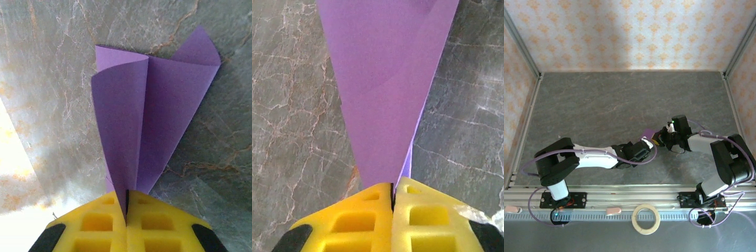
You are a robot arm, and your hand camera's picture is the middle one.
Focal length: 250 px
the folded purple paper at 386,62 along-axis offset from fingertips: 51 mm.
